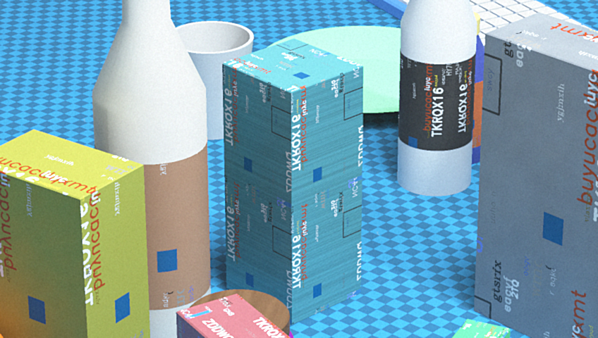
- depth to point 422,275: 1.5 m.
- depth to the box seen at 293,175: 1.4 m.
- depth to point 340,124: 1.4 m.
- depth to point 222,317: 1.1 m.
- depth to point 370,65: 1.9 m.
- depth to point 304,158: 1.4 m.
